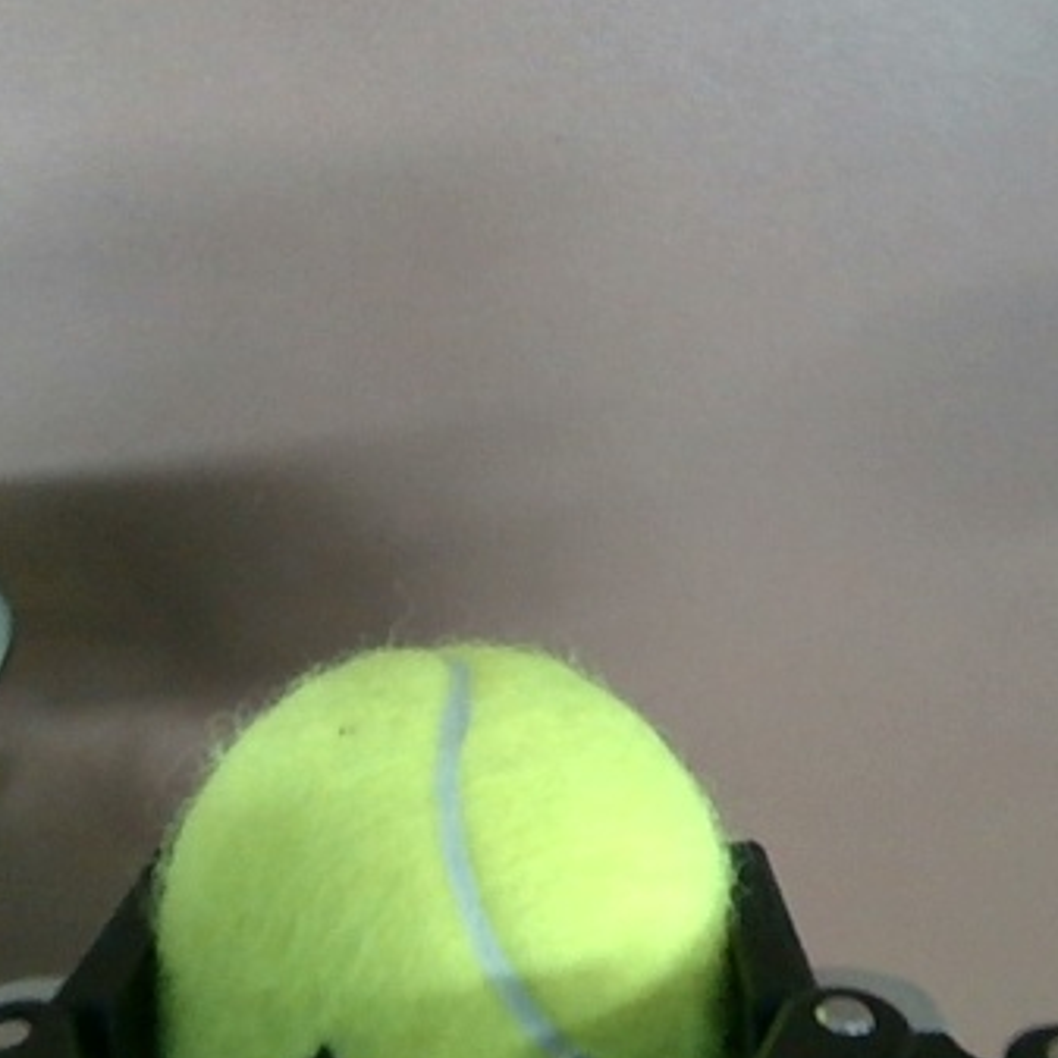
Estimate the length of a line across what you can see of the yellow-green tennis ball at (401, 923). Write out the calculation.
True size: about 5.9 cm
Edges: (158, 923), (726, 923)
Size in the image = 726 - 158 = 568 px
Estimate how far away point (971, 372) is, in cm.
33.4
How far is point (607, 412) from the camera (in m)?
0.337
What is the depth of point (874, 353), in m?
0.333
